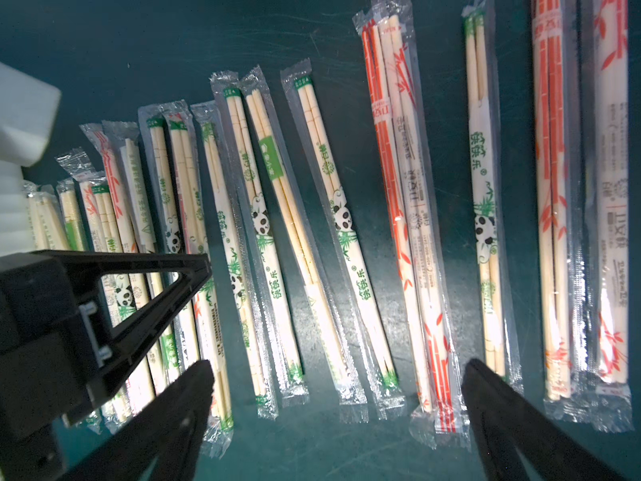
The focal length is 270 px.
- the point at <241, 431> distance from lens: 23.3 centimetres
- the point at <166, 335> distance from lens: 23.8 centimetres
- the point at <288, 41> distance from lens: 17.6 centimetres
- the point at <500, 206> distance from lens: 15.6 centimetres
- the point at <424, 320> distance from lens: 17.5 centimetres
- the point at <164, 391> distance from lens: 8.7 centimetres
